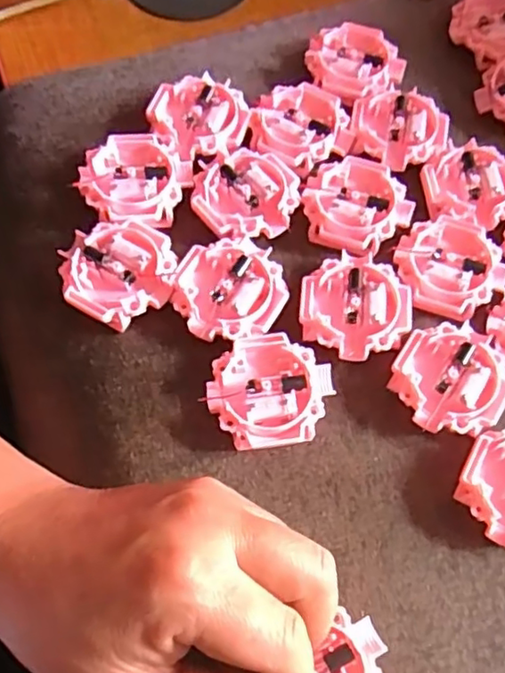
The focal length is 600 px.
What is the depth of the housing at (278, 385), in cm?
27.4
